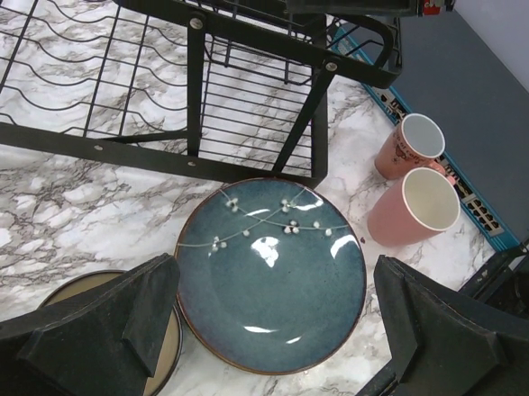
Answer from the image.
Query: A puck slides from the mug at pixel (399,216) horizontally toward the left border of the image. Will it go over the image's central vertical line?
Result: yes
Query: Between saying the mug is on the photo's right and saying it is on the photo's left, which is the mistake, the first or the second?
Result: the second
